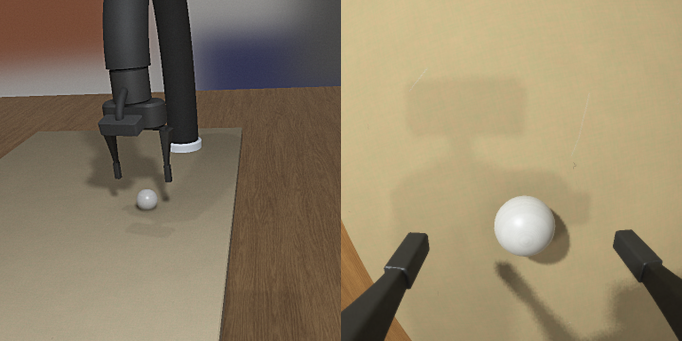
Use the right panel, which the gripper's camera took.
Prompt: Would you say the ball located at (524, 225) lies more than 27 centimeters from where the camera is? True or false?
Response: False

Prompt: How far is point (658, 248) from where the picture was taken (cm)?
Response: 19 centimeters

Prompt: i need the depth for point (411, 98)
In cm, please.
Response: 16 centimeters

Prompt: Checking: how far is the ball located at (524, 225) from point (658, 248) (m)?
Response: 0.14 meters

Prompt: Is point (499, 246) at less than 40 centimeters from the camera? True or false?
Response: True

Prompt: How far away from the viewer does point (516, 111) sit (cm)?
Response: 17 centimeters

